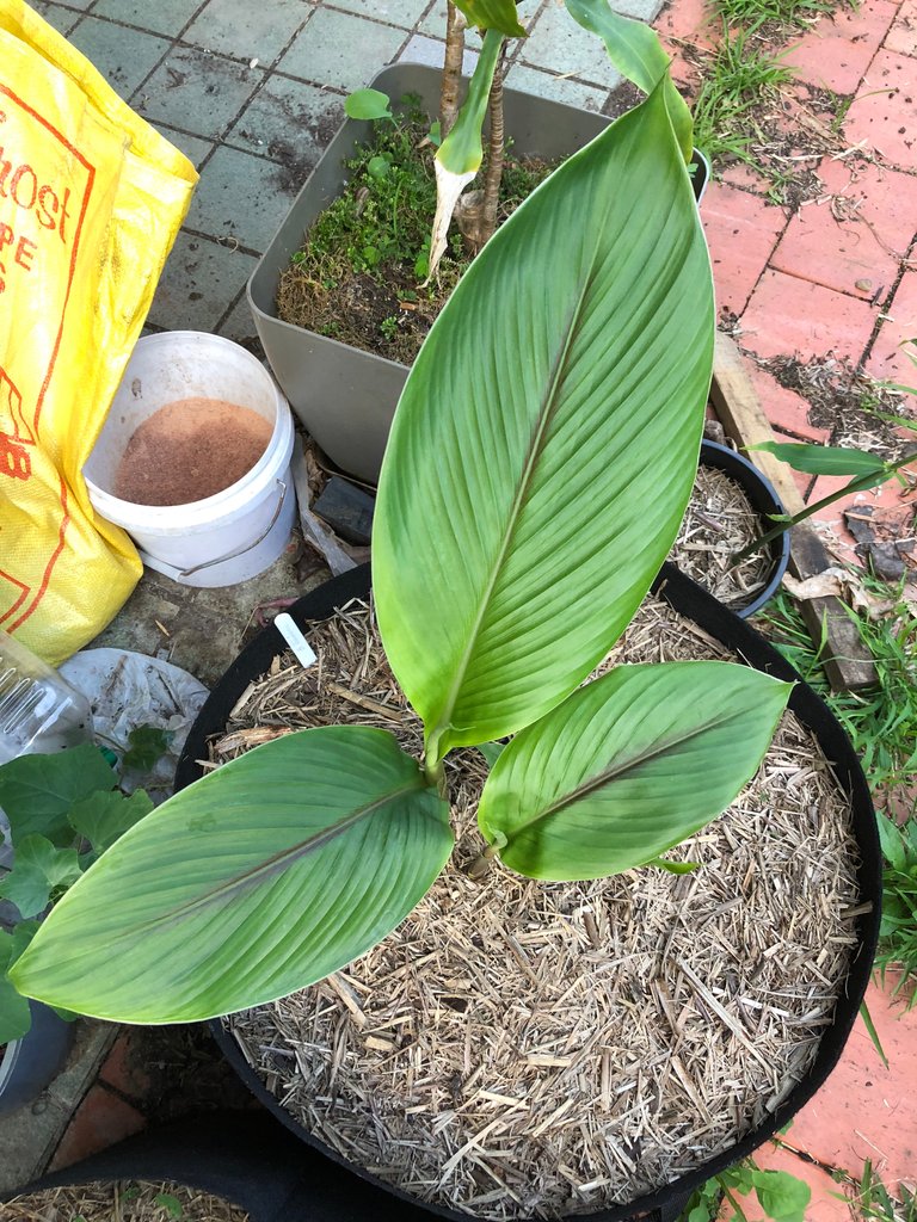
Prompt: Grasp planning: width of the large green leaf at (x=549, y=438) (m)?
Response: That'd be about 0.21 m.

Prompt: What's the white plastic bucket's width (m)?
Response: About 0.24 m, judging by the image.

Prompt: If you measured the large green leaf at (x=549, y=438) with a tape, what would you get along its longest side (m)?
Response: close to 0.49 m

